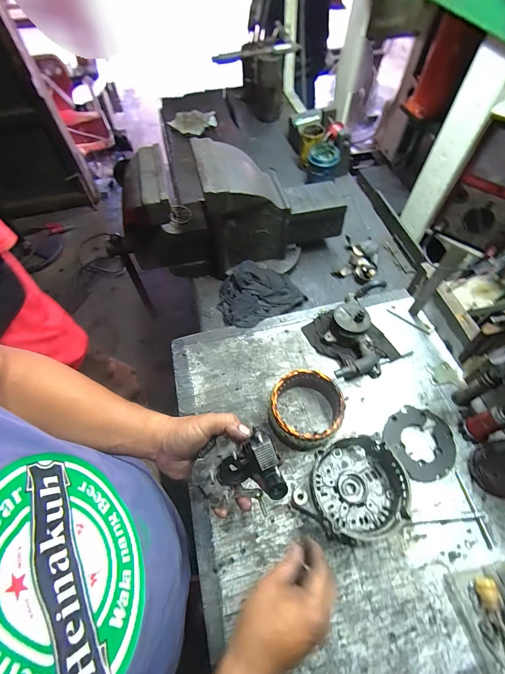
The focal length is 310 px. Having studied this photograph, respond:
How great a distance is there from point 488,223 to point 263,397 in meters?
0.469

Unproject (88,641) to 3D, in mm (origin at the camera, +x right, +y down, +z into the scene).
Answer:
(-120, 223, 227)

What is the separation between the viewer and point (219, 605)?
46.1 cm

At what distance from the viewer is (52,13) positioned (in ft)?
5.894

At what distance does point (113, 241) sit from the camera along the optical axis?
722 mm

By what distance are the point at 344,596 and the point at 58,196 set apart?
86.89 inches

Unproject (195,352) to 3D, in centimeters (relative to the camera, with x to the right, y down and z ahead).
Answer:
(-12.5, 3.4, 68.3)

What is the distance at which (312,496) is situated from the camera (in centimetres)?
49.2

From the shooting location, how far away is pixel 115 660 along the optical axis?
23.3 cm

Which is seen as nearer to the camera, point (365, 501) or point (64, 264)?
point (365, 501)

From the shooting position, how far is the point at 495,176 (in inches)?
16.89

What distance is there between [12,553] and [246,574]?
37.2cm

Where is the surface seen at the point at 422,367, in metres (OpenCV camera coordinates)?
(0.356, 0.064, 0.651)

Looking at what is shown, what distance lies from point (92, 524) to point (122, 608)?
2.81 inches

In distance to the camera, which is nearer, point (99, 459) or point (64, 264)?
point (99, 459)

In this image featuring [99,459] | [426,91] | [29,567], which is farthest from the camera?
[426,91]

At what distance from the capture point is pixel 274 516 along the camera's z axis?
1.701ft

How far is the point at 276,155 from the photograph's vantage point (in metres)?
1.173

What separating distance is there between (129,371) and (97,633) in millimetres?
1118

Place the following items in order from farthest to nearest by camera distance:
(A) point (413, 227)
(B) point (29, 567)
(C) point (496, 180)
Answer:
1. (A) point (413, 227)
2. (C) point (496, 180)
3. (B) point (29, 567)

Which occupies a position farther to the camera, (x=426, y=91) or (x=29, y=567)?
(x=426, y=91)

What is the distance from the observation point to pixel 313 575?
351mm

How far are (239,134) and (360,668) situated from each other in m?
1.504
